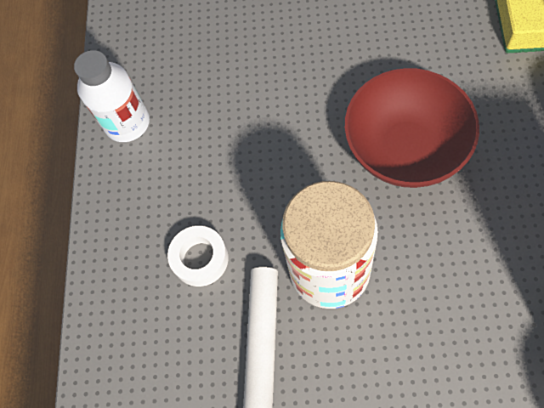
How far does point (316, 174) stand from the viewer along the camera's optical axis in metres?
0.617

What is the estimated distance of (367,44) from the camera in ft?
2.197

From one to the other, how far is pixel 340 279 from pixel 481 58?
1.077ft

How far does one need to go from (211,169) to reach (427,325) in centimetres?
26.1

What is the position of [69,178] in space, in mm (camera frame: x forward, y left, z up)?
(1597, 516, 66)

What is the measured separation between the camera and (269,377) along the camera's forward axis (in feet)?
1.725

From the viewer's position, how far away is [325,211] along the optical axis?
46.1 cm

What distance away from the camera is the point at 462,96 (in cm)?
58.9

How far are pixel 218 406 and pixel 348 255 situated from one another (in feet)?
0.648

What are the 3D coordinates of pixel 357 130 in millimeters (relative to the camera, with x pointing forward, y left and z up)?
(610, -85, 73)

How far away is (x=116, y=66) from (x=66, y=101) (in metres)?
1.178

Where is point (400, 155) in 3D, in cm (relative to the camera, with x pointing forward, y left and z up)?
(61.1, -12.9, 4.9)

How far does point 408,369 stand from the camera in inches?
21.15

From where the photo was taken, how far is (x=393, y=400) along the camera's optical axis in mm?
529

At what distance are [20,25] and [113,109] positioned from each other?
55.04 inches

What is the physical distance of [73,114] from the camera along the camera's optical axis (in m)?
1.669

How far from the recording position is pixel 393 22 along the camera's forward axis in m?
0.677
